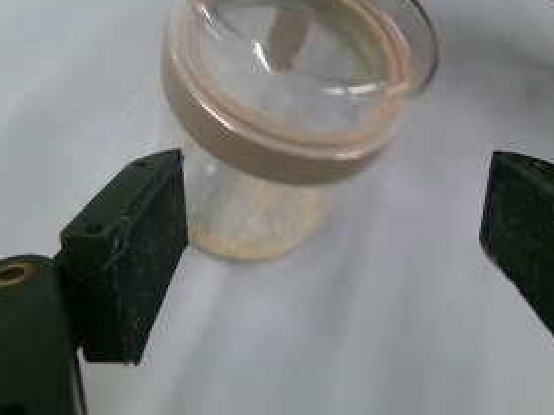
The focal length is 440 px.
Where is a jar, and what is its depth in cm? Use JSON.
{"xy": [302, 49], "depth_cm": 15.9}
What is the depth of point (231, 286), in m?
0.186
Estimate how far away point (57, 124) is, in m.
0.199
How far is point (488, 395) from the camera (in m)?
0.195
